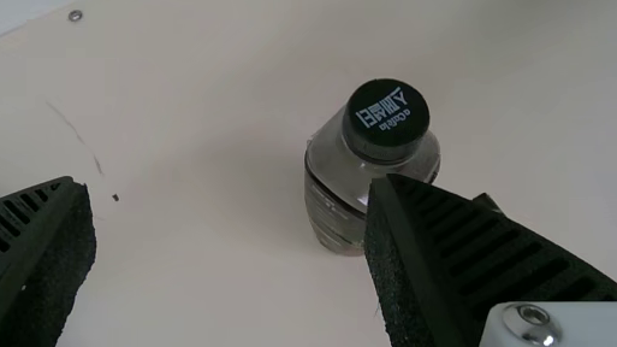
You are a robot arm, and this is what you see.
Question: Could a parallel gripper set to 0.085 metres close around the ribbed black cap at pixel (385,124)?
Answer: Yes.

